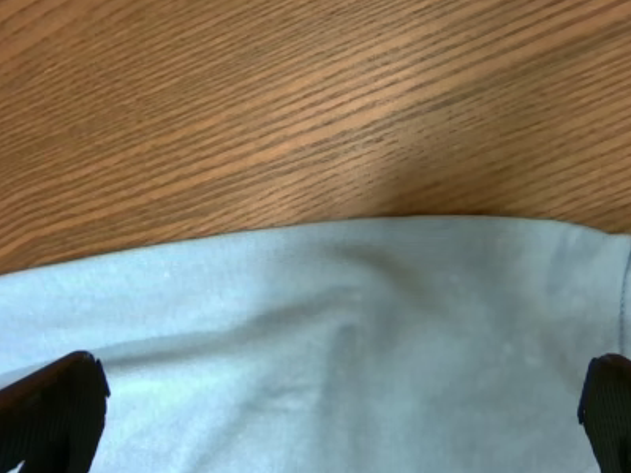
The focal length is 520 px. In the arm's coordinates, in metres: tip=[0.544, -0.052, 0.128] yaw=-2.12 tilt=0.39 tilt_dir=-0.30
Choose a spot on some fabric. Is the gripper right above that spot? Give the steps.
Fabric: at (356, 347)
Where the gripper would land: (374, 256)
Offset right in the image ~ -0.007 m
Offset up in the image ~ -0.040 m
Image right, in the arm's axes = (cos(yaw), sin(yaw)) = (cos(-2.12), sin(-2.12)) = (-0.522, -0.853)
Image up, in the arm's axes = (-sin(yaw), cos(yaw)) = (0.853, -0.522)
Move = offset right * image right + offset up * image up = -0.007 * (-0.522, -0.853) + (-0.040) * (0.853, -0.522) = (-0.030, 0.027) m
New position = tip + move = (0.544, -0.052) + (-0.030, 0.027) = (0.514, -0.025) m
Distance to move = sqrt((-0.030)**2 + 0.027**2) = 0.040 m
Lined up (within 0.02 m)? 0.040 >= 0.02, so no
